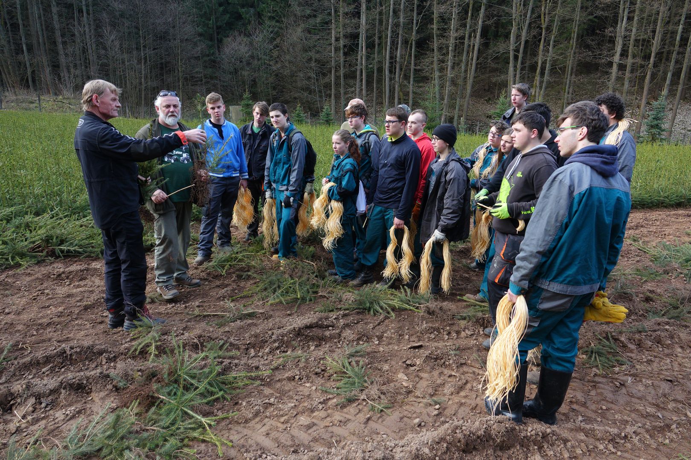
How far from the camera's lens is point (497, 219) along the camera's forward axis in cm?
331

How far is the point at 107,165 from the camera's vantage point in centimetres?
351

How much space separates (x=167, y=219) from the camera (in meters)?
4.46

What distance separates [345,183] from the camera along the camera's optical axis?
487 centimetres

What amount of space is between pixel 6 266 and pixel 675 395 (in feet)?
23.3

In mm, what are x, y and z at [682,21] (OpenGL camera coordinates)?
(18431, 11451, -23000)

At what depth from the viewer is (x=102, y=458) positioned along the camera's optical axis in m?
2.40

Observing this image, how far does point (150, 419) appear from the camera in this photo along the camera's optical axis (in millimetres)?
2715

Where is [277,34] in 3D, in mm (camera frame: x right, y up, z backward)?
(-6246, 17883, -38344)

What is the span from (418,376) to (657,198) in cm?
962

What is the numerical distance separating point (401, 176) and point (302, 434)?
2.92 metres

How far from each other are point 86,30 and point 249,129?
36.0 meters

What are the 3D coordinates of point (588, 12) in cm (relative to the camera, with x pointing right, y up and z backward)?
(1634, 1465, -2822)

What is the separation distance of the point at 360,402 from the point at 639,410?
2023mm

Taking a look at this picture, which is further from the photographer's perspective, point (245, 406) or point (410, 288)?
point (410, 288)

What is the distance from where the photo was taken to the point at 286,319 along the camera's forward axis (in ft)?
13.7

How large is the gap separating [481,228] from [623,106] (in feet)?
6.14

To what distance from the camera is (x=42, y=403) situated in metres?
2.87

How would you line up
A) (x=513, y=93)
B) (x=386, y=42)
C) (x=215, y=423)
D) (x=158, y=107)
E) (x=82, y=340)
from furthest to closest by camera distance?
1. (x=386, y=42)
2. (x=513, y=93)
3. (x=158, y=107)
4. (x=82, y=340)
5. (x=215, y=423)

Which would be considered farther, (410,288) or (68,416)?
(410,288)

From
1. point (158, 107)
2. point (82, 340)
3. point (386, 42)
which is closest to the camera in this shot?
point (82, 340)

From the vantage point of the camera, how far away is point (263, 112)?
6070mm
